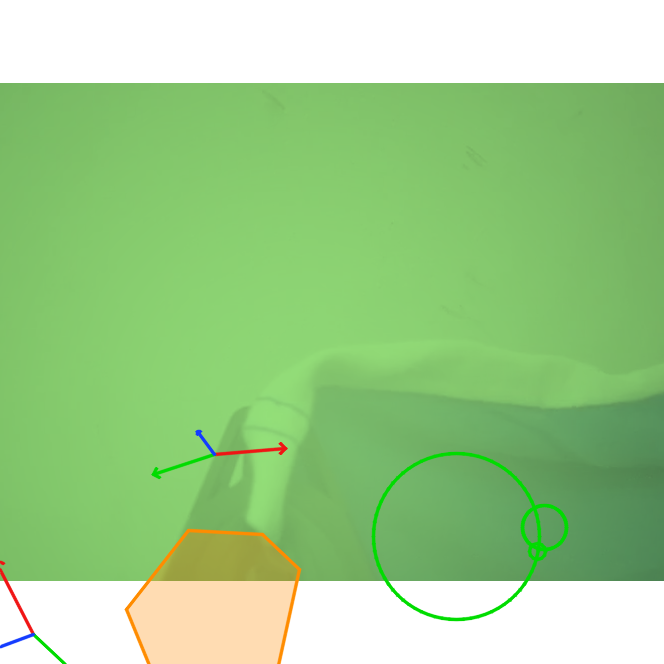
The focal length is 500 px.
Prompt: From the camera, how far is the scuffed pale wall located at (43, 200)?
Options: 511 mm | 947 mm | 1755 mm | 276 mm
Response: 276 mm

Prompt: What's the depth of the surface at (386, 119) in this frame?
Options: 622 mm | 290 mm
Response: 290 mm

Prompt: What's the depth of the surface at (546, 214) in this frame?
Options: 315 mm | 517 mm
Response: 315 mm

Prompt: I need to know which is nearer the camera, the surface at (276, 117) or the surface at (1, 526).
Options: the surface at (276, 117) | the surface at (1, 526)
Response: the surface at (276, 117)

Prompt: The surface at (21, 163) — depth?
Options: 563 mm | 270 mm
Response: 270 mm

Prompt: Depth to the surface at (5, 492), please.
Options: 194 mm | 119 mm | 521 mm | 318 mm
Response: 318 mm

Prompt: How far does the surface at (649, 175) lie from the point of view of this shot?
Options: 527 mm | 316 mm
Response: 316 mm

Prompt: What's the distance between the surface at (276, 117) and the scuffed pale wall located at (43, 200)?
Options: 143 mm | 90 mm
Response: 143 mm

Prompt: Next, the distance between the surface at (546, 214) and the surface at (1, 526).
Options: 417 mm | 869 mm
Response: 417 mm

